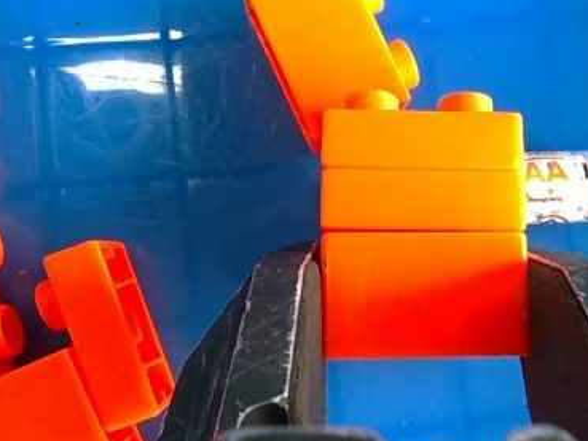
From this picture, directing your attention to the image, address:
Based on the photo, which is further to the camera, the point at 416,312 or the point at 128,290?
the point at 128,290

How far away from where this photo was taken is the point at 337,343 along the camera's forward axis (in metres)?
0.095

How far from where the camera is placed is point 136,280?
13.0 cm

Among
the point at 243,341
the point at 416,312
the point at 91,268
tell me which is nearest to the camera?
the point at 243,341

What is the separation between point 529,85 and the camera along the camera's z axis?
136 mm

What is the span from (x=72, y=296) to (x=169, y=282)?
0.021 m

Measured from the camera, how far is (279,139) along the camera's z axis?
0.442ft

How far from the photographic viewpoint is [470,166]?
9.6 cm

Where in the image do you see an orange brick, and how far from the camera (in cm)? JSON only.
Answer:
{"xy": [424, 195], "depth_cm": 9.5}

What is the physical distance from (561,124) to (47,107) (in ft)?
0.362

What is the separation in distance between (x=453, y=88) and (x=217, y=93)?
50mm

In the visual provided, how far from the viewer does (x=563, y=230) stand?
0.430 ft

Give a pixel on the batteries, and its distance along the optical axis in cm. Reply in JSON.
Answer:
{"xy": [566, 188], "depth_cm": 10.9}

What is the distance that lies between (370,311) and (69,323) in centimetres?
5.7

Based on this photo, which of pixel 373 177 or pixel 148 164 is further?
pixel 148 164

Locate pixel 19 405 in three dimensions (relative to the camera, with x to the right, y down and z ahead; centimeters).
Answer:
(-4.8, 3.3, 11.5)

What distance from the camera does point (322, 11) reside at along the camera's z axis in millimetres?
111

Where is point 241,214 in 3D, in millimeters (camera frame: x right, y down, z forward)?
(-11, -1, 134)

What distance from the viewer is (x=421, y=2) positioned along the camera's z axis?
0.137 metres
